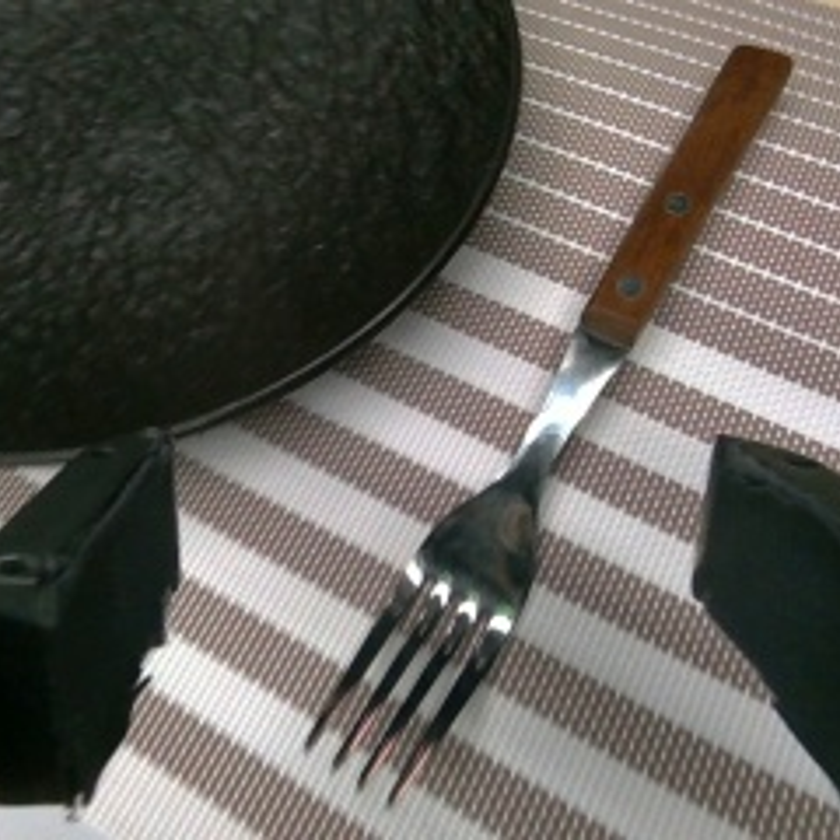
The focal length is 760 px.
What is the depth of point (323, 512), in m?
0.167
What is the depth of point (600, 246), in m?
0.187
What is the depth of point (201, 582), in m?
0.163
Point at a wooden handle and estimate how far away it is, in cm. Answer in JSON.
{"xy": [747, 85], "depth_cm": 18.9}
